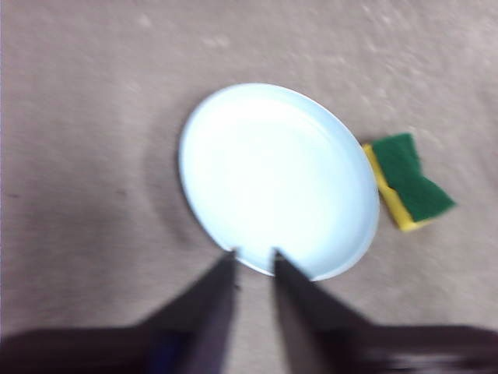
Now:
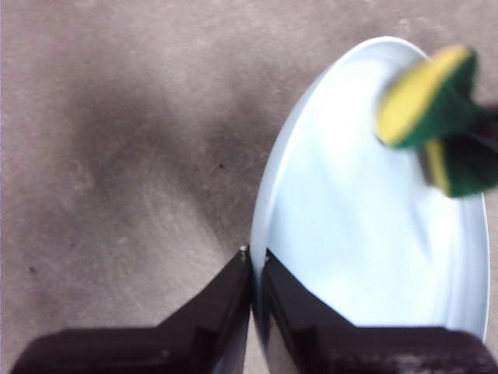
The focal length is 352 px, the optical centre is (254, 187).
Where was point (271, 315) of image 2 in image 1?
on the gripper
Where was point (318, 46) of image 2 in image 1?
[358, 124]
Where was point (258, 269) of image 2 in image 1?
on the gripper
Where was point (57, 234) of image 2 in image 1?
[151, 177]
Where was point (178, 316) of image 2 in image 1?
on the gripper
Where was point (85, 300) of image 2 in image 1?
[158, 233]
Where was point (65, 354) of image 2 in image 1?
on the gripper
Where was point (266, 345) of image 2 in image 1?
on the gripper
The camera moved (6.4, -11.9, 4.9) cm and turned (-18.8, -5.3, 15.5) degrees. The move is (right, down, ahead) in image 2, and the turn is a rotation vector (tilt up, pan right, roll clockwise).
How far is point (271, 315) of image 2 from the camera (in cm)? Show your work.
Same point in image 1: it moves with the camera, so can't triangulate
Estimated depth ≈ 9.7 cm
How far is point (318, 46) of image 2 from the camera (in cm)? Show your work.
Same point in image 1: (358, 124)
Lens distortion: small
Corrected for the turn = (358, 124) rotated by (18.8, 5.3, -15.5) degrees = (370, -48)
Parallax in y = -48 - 46 = -94 px
Pixels from centre = -48 - 187 = -235 px
Depth = (focal length × move down - pixels from centre × move ahead) / parallax = (352 × (-11.9) - (-235) × 4.9) / (-94) = (-4188.8 - (-1151.5)) / (-94) = -3037.3 / (-94) = 32.3 cm
